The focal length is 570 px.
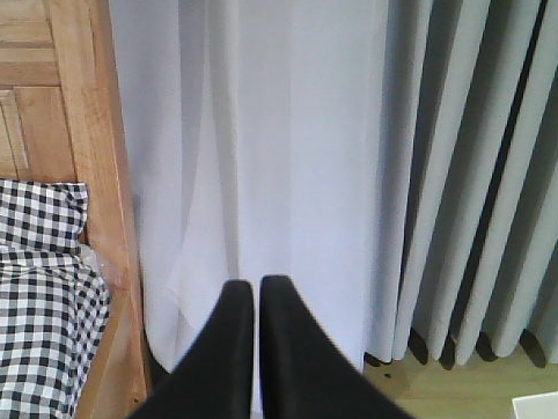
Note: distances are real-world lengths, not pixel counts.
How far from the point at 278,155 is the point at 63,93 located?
338mm

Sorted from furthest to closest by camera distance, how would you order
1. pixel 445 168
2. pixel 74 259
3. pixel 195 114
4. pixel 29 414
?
pixel 445 168
pixel 195 114
pixel 74 259
pixel 29 414

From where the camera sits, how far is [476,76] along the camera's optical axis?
102.9 cm

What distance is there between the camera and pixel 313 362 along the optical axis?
0.086 m

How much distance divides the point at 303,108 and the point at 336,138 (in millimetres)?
72

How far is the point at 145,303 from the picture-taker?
3.284 feet

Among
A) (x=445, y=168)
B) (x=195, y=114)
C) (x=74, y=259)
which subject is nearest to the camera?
(x=74, y=259)

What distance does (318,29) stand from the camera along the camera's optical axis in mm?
841

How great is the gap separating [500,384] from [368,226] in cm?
59.4

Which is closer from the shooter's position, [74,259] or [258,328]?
[258,328]

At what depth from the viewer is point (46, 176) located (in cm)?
83.1

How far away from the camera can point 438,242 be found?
1205mm

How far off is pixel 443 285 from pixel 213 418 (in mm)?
1217

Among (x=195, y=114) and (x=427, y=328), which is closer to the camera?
(x=195, y=114)

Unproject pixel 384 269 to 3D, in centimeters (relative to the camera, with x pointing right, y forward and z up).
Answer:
(21.1, 116.9, -11.9)

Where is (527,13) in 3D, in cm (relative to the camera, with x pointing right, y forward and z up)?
(39.3, 91.9, 31.2)

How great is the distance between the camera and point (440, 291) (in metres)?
1.241

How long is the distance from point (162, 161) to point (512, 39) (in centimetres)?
60.3

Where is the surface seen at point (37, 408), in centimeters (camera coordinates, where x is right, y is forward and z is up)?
(-24.9, 60.2, -20.5)

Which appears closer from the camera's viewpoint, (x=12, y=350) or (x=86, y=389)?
(x=12, y=350)

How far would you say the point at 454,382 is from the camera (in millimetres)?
1324

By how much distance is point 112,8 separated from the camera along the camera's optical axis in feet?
2.676

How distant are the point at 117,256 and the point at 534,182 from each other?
0.794 m
